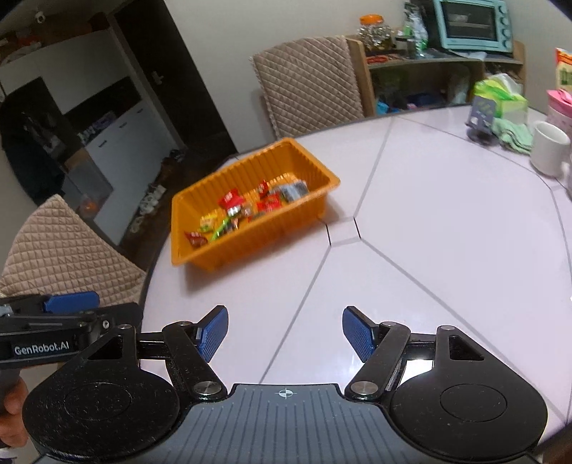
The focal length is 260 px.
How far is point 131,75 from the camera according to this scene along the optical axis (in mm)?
2203

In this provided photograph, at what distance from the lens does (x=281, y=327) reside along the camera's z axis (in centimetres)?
32.9

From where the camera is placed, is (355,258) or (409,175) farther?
(409,175)

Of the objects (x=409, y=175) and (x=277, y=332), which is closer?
(x=277, y=332)

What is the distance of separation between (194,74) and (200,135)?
31.84 inches

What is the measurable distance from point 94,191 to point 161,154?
104.8 centimetres

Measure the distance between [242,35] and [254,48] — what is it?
0.313 ft

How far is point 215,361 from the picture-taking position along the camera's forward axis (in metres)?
0.324

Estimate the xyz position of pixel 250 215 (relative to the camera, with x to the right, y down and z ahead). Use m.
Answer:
(-0.063, -0.058, 0.475)

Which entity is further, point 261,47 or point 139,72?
point 139,72

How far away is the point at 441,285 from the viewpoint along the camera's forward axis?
0.290 meters

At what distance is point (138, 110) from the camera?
2.338 meters

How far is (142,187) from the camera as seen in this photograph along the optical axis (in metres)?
2.355

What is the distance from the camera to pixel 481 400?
0.141 feet

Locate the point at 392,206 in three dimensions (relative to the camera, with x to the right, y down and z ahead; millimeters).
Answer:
(171, -64, 399)

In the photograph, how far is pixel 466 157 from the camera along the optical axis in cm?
41.8

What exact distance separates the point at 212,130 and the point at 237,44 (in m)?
2.008

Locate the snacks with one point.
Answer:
(250,207)
